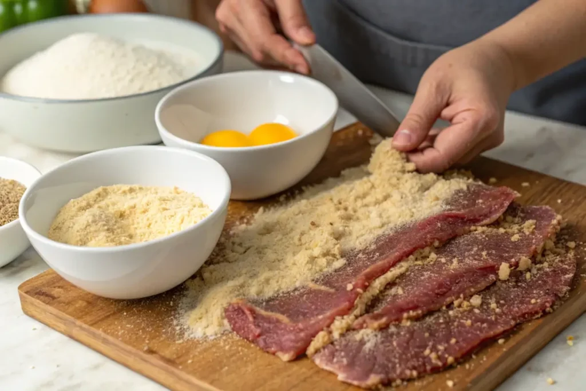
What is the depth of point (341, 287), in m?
0.879
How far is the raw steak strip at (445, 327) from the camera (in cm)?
84.9
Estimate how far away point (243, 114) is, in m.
1.065
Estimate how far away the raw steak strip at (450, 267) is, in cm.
89.2
